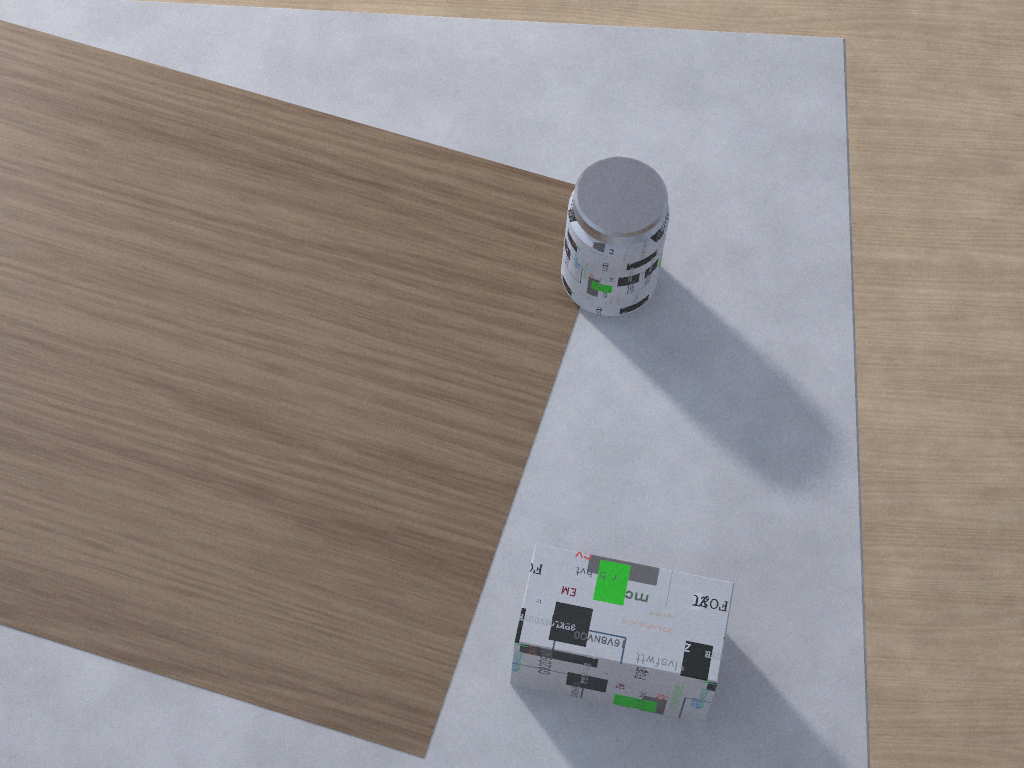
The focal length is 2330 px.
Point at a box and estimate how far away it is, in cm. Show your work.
Pixel: (621, 633)
Endpoints: (521, 613), (722, 653)
Apparent size = sqrt((722 - 521)^2 + (653 - 613)^2) = 205 px
True size: about 12.1 cm
Distance = focal length * true size / apparent size = 2330 * 12.1 / 205 = 137.5 cm
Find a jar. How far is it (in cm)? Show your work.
Pixel: (615, 236)
Endpoints: (566, 227), (663, 245)
Apparent size = sqrt((663 - 566)^2 + (245 - 227)^2) = 99 px
True size: about 6.4 cm
Distance = focal length * true size / apparent size = 2330 * 6.4 / 99 = 150.6 cm
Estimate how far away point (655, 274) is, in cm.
153.9
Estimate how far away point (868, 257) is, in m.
2.388
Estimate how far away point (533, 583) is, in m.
1.395
